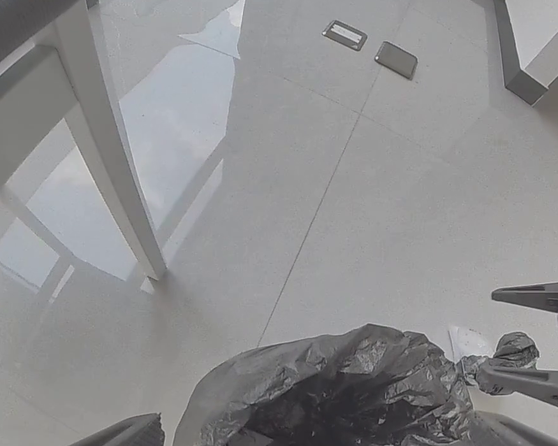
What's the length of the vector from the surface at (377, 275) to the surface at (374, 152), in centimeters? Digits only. 29.7
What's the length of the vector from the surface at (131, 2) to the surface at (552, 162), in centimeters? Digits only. 143.0
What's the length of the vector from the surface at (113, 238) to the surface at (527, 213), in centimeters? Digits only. 99.0
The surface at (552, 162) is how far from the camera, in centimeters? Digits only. 91.7
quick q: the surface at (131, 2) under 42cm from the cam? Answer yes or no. No.
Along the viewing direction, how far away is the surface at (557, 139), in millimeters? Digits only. 995
